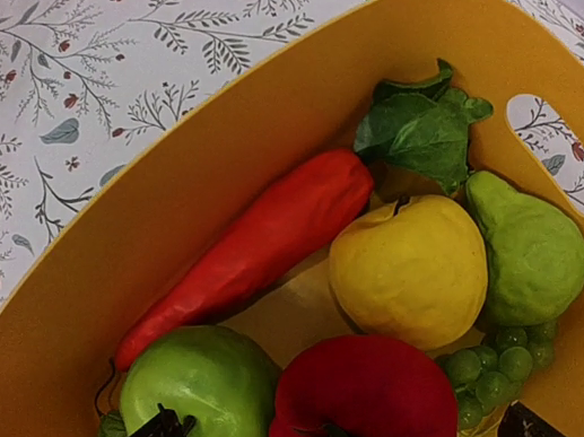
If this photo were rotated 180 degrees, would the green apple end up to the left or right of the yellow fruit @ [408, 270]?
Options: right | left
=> right
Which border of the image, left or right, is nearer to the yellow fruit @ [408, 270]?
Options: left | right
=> right
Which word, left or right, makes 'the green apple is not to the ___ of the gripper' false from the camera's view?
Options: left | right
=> left
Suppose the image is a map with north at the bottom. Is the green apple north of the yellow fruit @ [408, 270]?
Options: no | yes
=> yes
